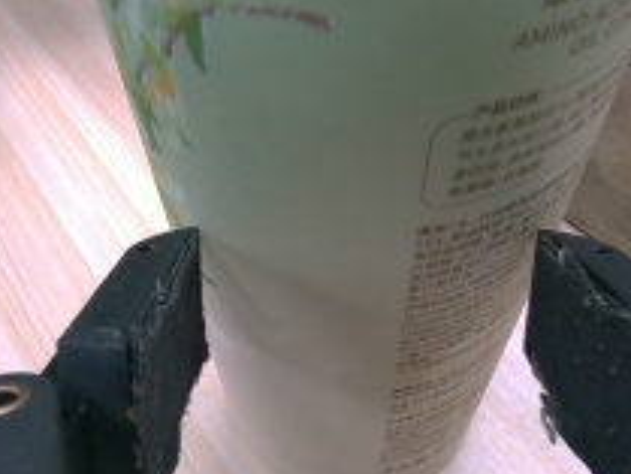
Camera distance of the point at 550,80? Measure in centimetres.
8.4 cm
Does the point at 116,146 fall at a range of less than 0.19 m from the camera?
no
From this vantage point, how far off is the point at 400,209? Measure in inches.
3.7 in
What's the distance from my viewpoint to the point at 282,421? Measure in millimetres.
153 mm
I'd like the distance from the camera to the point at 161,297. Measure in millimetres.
78 mm
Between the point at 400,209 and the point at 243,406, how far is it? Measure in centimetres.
9.4 cm
